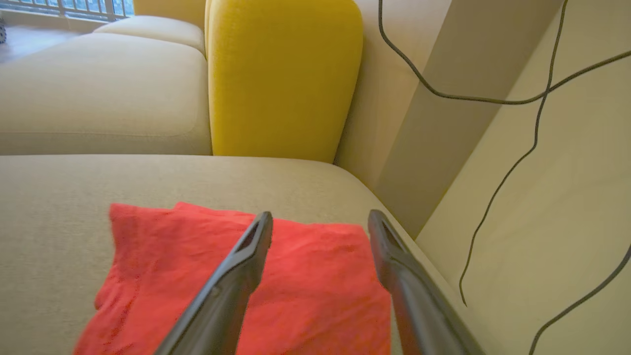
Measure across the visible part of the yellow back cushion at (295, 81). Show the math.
Physical size ~ 30.3 cm
Opposite edges: (208, 81), (356, 81)
Apparent size = 356 - 208 = 148 px
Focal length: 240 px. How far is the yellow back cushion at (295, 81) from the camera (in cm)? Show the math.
Distance = focal length * physical size / apparent size = 240 * 30.3 / 148 = 49.1 cm
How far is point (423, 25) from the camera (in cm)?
38.0
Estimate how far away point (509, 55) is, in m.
0.402
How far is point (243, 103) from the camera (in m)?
0.498
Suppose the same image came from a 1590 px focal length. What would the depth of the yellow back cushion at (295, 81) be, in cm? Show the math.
Distance = focal length * physical size / apparent size = 1590 * 30.3 / 148 = 325.5 cm
